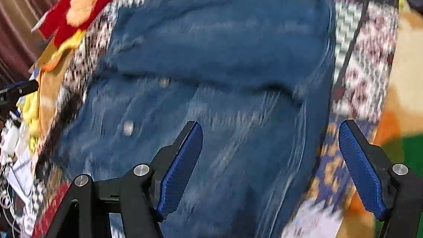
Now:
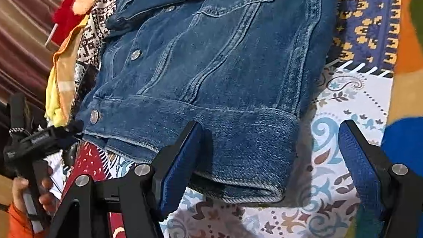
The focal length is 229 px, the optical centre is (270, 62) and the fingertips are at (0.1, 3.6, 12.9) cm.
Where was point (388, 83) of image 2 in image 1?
[336, 226]
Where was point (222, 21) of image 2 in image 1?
[215, 134]
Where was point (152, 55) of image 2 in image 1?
[145, 142]
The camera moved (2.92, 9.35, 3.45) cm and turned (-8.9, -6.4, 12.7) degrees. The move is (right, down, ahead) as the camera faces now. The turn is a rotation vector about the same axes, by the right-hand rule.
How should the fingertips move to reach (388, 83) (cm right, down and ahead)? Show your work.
Match in image 1: (336, 226)
Lens distortion: too large to triangulate
Estimated depth: about 15.1 cm
Right of the camera: about 8.6 cm
Down from the camera: about 1.5 cm
From the fingertips = (right, down, depth) - fingertips = (8.6, 1.5, 15.1) - (0.1, 3.6, 12.9) = (8.5, -2.1, 2.2) cm
Would closing now pinch that exact spot? no
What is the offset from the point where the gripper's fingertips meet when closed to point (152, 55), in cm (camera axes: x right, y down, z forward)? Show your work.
Match in image 1: (145, 142)
Lens distortion: too large to triangulate
Estimated depth: about 23.2 cm
Right of the camera: about -13.3 cm
Down from the camera: about -0.8 cm
From the fingertips = (right, down, depth) - fingertips = (-13.3, -0.8, 23.2) - (0.1, 3.6, 12.9) = (-13.4, -4.4, 10.3) cm
Would closing now pinch that exact spot? no
